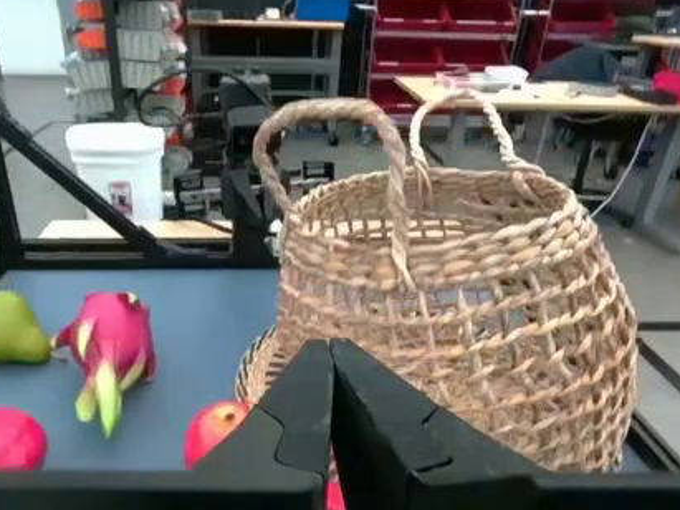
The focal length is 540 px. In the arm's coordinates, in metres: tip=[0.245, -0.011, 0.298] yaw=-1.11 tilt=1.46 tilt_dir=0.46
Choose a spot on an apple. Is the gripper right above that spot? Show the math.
Apple: pixel (222, 416)
Spot straight below the gripper: below the image
Error right in the image ~ -0.054 m
Error up in the image ~ 0.247 m
Image right, in the arm's axes = (cos(yaw), sin(yaw)) = (cos(-1.11), sin(-1.11)) = (0.445, -0.896)
Image up, in the arm's axes = (-sin(yaw), cos(yaw)) = (0.896, 0.445)
Move = error right * image right + error up * image up = -0.054 * (0.445, -0.896) + 0.247 * (0.896, 0.445) = (0.197, 0.158) m
Target = tip + move = (0.245, -0.011) + (0.197, 0.158) = (0.442, 0.147) m
Length of the move = sqrt(0.197**2 + 0.158**2) = 0.253 m
Lined up (within 0.02 m)? 0.253 >= 0.02, so no
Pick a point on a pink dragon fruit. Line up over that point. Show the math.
Pink dragon fruit: pixel (108, 338)
Spot straight below the gripper: below the image
Error right in the image ~ -0.172 m
Error up in the image ~ 0.341 m
Image right, in the arm's axes = (cos(yaw), sin(yaw)) = (cos(-1.11), sin(-1.11)) = (0.445, -0.896)
Image up, in the arm's axes = (-sin(yaw), cos(yaw)) = (0.896, 0.445)
Move = error right * image right + error up * image up = -0.172 * (0.445, -0.896) + 0.341 * (0.896, 0.445) = (0.229, 0.306) m
Target = tip + move = (0.245, -0.011) + (0.229, 0.306) = (0.474, 0.295) m
Length of the move = sqrt(0.229**2 + 0.306**2) = 0.382 m
Lined up before moving (within 0.02 m)? 0.382 >= 0.02, so no
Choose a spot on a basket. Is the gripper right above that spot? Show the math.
Basket: pixel (449, 270)
Spot straight below the gripper: below the image
Error right in the image ~ 0.104 m
Error up in the image ~ 0.224 m
Image right, in the arm's axes = (cos(yaw), sin(yaw)) = (cos(-1.11), sin(-1.11)) = (0.445, -0.896)
Image up, in the arm's axes = (-sin(yaw), cos(yaw)) = (0.896, 0.445)
Move = error right * image right + error up * image up = 0.104 * (0.445, -0.896) + 0.224 * (0.896, 0.445) = (0.247, 0.006) m
Target = tip + move = (0.245, -0.011) + (0.247, 0.006) = (0.492, -0.005) m
Length of the move = sqrt(0.247**2 + 0.006**2) = 0.247 m
Lined up (within 0.02 m)? 0.247 >= 0.02, so no
